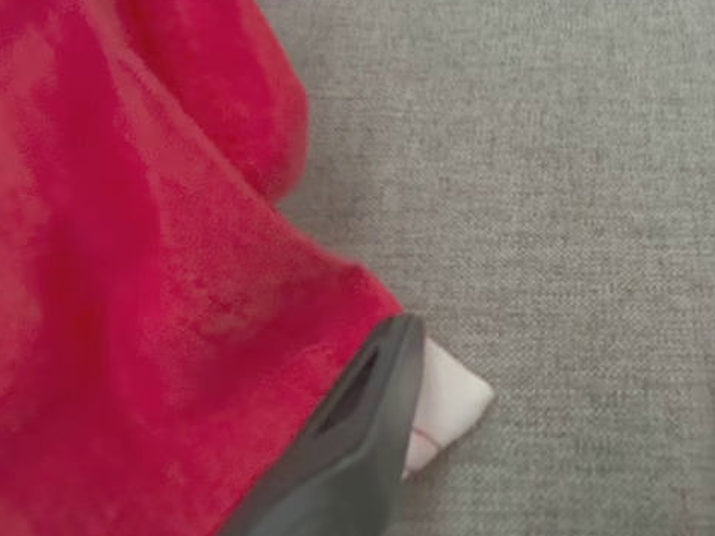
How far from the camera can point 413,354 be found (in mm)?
103

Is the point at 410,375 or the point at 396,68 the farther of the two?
the point at 396,68

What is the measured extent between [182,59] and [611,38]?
0.097m

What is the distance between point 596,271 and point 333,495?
0.067 metres

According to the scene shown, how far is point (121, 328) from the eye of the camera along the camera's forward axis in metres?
0.106

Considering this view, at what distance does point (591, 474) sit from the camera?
10.7 cm

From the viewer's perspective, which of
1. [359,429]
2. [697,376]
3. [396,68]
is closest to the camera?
[359,429]

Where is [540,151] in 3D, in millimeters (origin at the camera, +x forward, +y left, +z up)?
(146, -35, 23)

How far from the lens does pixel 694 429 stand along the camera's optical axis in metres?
0.107

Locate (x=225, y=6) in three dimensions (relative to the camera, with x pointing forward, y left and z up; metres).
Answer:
(0.111, 0.017, 0.036)

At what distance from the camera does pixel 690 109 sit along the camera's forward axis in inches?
5.69

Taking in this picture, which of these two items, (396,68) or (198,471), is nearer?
(198,471)

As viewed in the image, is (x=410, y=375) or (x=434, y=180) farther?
(x=434, y=180)

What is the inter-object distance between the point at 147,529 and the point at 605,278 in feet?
0.252

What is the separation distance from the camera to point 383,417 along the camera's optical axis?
9.1 cm

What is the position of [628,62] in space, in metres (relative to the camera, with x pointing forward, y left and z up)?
(0.157, -0.058, 0.046)

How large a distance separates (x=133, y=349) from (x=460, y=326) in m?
0.049

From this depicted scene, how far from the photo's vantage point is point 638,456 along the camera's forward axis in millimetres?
107

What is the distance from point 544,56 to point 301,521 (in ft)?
0.394

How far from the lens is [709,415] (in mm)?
107

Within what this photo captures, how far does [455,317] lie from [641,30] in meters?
0.087

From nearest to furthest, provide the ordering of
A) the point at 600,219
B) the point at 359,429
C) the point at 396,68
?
1. the point at 359,429
2. the point at 600,219
3. the point at 396,68

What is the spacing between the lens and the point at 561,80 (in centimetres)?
15.7
